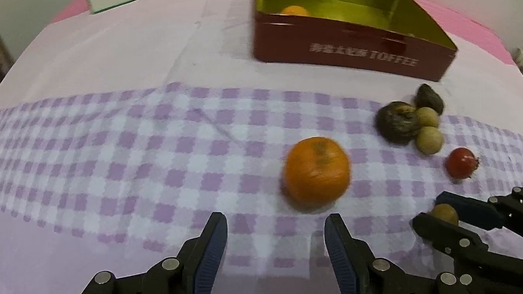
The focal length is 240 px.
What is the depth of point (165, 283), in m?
0.06
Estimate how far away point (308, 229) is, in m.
0.14
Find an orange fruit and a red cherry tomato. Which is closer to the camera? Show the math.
Orange fruit: at (317, 168), depth: about 12.9 cm
Red cherry tomato: at (462, 163), depth: about 15.5 cm
Depths: 12.9 < 15.5
Closer: orange fruit
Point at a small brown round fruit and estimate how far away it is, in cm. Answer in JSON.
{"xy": [442, 211], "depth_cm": 13.3}
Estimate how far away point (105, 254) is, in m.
0.12
